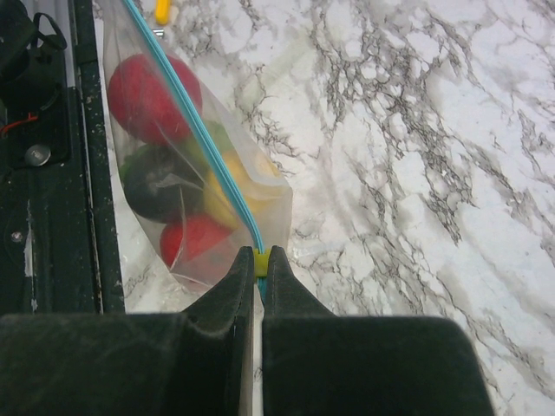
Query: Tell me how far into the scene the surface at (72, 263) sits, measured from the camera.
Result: 37.5 cm
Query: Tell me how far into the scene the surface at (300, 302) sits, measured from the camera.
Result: 8.5 cm
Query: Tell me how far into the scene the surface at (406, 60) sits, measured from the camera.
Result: 47.7 cm
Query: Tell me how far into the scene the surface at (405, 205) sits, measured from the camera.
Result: 40.6 cm
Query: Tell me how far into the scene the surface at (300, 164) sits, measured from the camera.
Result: 42.0 cm
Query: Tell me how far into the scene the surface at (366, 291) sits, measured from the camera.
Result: 37.2 cm
